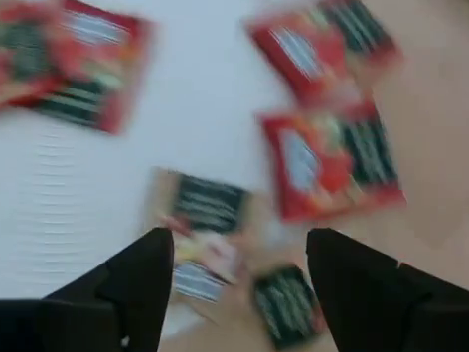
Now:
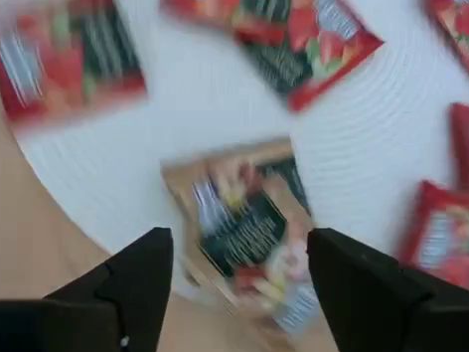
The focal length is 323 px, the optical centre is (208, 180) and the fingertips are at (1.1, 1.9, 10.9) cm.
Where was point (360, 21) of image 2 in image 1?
[112, 13]
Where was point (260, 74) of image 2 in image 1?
[61, 120]
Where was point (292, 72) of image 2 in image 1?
[89, 100]
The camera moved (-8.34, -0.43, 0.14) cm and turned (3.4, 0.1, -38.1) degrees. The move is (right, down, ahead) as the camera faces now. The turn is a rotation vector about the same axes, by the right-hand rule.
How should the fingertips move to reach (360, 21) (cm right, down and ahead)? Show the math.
Same point in image 1: (112, 13)
Lens distortion: small
Corrected for the turn = (112, 13) rotated by (-3.4, -0.1, 38.1) degrees = (228, 13)
Parallax in x = 228 − 360 = -132 px
Pixels from centre = 228 − 208 = 20 px
Depth = (focal length × move right − pixels from centre × move ahead) / parallax = (323 × (-8.34) − 20 × 0.14) / (-132) = (-2693.82 − 2.8) / (-132) = -2696.62 / (-132) = 20.4 cm
Right of the camera = (x − centre x) × depth / focal length = (360 − 208) × 20.4 / 323 = 9.6 cm
Down from the camera = (y − centre y) × depth / focal length = (21 − 180) × 20.4 / 323 = -10.0 cm
From the fingertips = (right, down, depth) − fingertips = (9.6, -10.0, 20.4) − (1.1, 1.9, 10.9) = (8.5, -11.9, 9.5) cm
If I closed now, would that point be between the fingertips? no
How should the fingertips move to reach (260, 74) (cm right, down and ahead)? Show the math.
Same point in image 1: (61, 120)
Lens distortion: small
Corrected for the turn = (61, 120) rotated by (-3.4, -0.1, 38.1) degrees = (124, 62)
Parallax in x = 124 − 260 = -136 px
Pixels from centre = 124 − 208 = -84 px
Depth = (focal length × move right − pixels from centre × move ahead) / parallax = (323 × (-8.34) − (-84) × 0.14) / (-136) = (-2693.82 − (-11.76)) / (-136) = -2682.06 / (-136) = 19.7 cm
Right of the camera = (x − centre x) × depth / focal length = (260 − 208) × 19.7 / 323 = 3.2 cm
Down from the camera = (y − centre y) × depth / focal length = (74 − 180) × 19.7 / 323 = -6.5 cm
From the fingertips = (right, down, depth) − fingertips = (3.2, -6.5, 19.7) − (1.1, 1.9, 10.9) = (2.1, -8.4, 8.8) cm
If I closed now, would that point be between the fingertips? no
